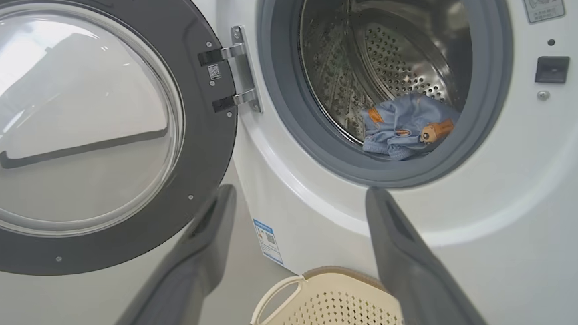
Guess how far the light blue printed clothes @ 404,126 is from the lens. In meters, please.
0.476 m
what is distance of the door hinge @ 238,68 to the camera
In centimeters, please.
53.7 cm
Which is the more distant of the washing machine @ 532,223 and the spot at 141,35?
the spot at 141,35
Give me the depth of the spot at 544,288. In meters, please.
0.335 m
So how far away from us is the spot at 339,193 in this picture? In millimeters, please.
524 mm
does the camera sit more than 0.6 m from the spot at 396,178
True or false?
false
